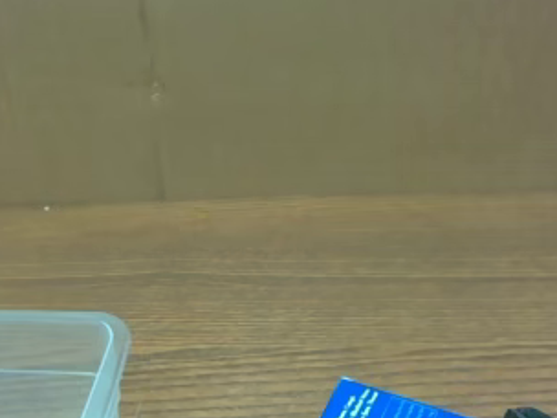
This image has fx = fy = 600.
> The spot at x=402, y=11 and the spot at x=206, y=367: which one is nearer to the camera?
It looks like the spot at x=206, y=367 is nearer.
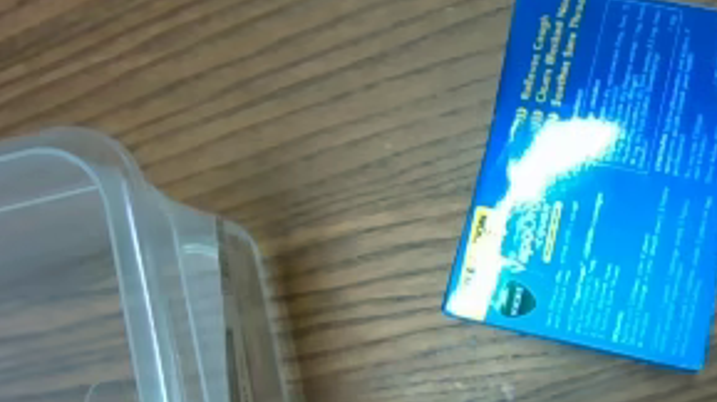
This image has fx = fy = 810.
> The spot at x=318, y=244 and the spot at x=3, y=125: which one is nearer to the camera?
It looks like the spot at x=318, y=244 is nearer.
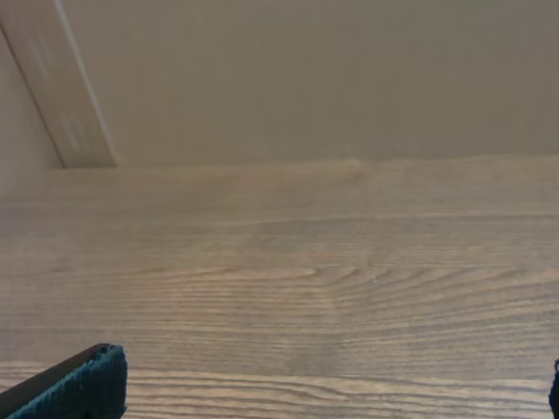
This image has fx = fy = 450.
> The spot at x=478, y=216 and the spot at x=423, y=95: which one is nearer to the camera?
It looks like the spot at x=478, y=216 is nearer.
